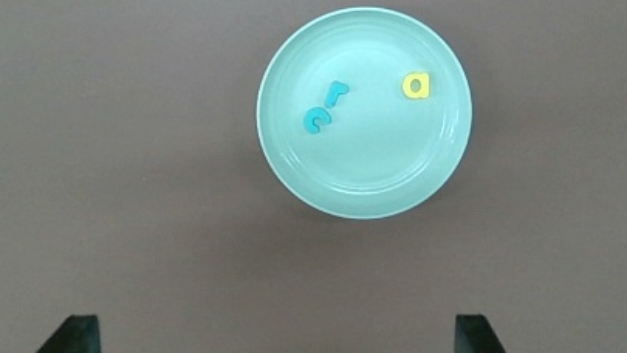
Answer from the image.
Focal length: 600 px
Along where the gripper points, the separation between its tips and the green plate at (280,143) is 16 in.
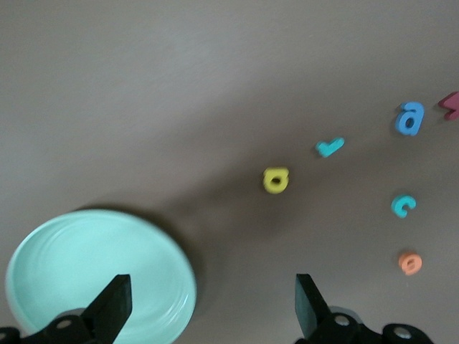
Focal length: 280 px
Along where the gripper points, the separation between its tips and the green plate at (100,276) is 6 in.
